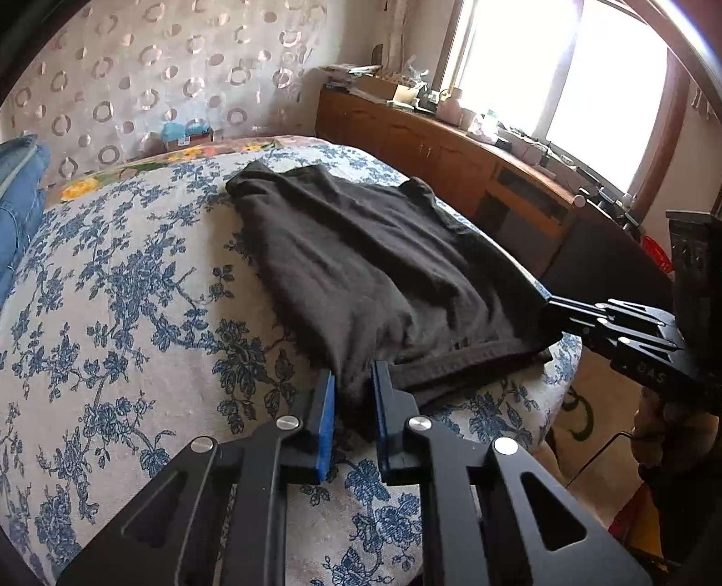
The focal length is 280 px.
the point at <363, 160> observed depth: 0.41 m
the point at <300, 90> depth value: 1.65 m
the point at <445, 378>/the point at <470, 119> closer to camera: The point at <445, 378>
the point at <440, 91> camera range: 1.47 m
